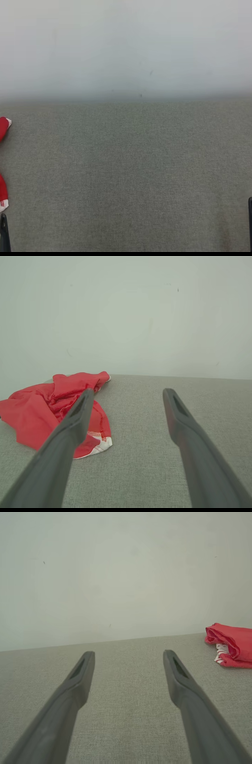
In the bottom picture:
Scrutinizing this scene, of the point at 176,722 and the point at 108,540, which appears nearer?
the point at 176,722

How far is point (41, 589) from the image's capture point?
647 millimetres

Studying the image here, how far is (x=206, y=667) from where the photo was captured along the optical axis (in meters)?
0.314

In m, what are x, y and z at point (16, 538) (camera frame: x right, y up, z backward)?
(-0.360, 0.329, -0.598)

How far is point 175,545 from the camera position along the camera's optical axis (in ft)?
1.802

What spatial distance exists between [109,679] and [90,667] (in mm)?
226

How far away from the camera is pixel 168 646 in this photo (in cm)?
41.5

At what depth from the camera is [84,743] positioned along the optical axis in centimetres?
21.3

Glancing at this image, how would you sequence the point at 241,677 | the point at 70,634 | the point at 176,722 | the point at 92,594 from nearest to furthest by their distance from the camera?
1. the point at 176,722
2. the point at 241,677
3. the point at 92,594
4. the point at 70,634

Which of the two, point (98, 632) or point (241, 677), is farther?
point (98, 632)

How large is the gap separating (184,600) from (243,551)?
228 millimetres

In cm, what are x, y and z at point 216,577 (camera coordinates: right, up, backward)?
(30.3, 20.2, -56.4)

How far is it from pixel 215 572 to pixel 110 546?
1.153 ft

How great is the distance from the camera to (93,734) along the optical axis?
222 millimetres

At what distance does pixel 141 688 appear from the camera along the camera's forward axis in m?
0.286

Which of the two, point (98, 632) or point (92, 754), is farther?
point (98, 632)

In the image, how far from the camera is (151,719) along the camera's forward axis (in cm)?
22.8

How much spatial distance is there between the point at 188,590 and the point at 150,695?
17.59 inches

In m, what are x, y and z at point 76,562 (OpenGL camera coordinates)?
(-0.162, 0.253, -0.600)

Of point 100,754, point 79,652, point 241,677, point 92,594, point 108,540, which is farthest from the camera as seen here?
point 92,594

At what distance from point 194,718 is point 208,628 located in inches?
15.64

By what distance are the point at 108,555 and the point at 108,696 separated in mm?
474

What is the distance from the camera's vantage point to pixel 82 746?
0.210 metres
